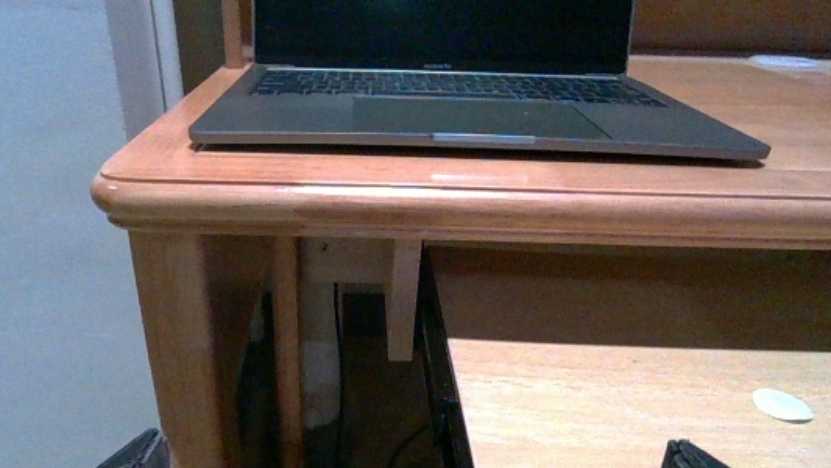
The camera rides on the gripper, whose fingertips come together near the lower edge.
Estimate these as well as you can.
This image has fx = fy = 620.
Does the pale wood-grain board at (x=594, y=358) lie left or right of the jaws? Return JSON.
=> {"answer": "right"}
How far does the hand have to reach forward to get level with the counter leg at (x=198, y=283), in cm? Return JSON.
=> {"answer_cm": 22.0}
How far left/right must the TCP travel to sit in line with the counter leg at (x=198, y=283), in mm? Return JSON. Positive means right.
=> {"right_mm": -94}
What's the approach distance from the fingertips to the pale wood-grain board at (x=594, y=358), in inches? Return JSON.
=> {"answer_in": 7.4}
